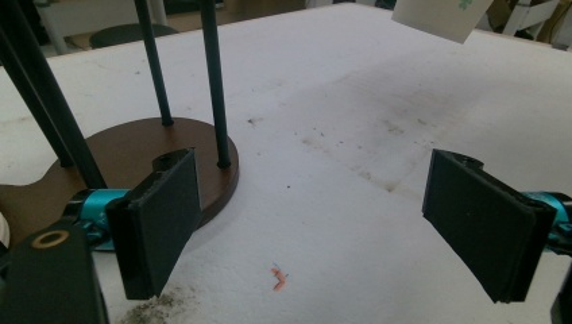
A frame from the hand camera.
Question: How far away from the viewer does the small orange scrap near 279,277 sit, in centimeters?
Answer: About 13.4 cm.

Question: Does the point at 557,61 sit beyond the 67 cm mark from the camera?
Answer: No

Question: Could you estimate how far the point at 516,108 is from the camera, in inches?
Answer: Somewhere near 11.2 in.

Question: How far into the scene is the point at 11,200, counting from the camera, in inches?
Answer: 5.8 in.

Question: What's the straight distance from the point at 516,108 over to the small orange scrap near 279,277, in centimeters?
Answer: Close to 29.2 cm.

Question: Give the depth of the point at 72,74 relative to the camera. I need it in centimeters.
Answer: 29.0 cm.

